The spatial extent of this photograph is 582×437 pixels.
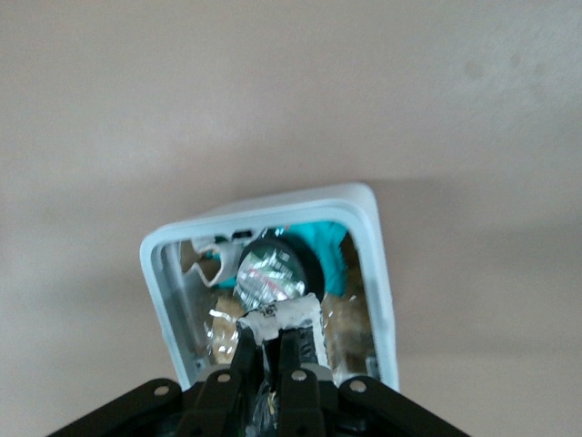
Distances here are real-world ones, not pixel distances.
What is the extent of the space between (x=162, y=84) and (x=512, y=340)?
383 millimetres

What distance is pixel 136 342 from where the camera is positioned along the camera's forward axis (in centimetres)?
40.9

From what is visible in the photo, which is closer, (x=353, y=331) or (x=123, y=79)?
(x=353, y=331)

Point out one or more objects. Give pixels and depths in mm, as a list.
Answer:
- crumpled black-and-white wrapper (281, 317): 154 mm

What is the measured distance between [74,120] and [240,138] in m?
0.188

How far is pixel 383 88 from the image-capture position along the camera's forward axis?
0.905 feet

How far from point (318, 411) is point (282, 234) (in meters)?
0.126

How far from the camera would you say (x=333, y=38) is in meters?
0.277

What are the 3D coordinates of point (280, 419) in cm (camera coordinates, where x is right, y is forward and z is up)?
(-0.3, 8.9, -5.1)

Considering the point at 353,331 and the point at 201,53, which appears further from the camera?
the point at 201,53

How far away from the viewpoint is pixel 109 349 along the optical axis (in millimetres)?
424

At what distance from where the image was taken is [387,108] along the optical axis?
278mm

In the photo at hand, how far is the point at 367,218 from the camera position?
0.616 feet

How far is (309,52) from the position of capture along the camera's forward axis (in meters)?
0.284

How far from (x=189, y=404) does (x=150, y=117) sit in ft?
0.970

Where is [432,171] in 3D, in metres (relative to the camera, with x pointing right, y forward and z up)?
(0.111, 0.280, 0.039)

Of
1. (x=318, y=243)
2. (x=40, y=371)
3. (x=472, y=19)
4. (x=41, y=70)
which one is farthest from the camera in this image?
(x=40, y=371)

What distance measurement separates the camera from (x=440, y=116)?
269mm
